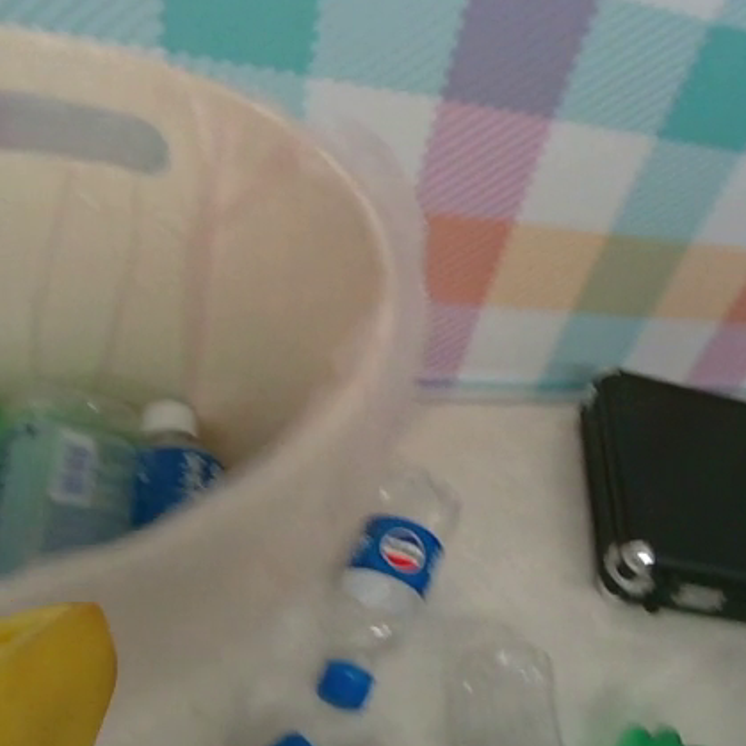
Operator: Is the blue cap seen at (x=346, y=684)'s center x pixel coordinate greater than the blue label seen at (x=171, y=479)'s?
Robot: Yes.
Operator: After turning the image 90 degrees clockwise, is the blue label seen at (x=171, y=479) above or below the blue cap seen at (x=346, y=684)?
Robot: Above.
